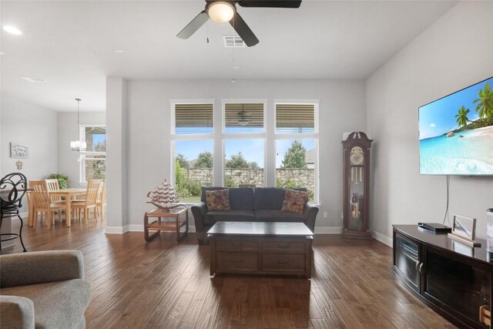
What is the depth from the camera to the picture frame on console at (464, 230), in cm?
225.8
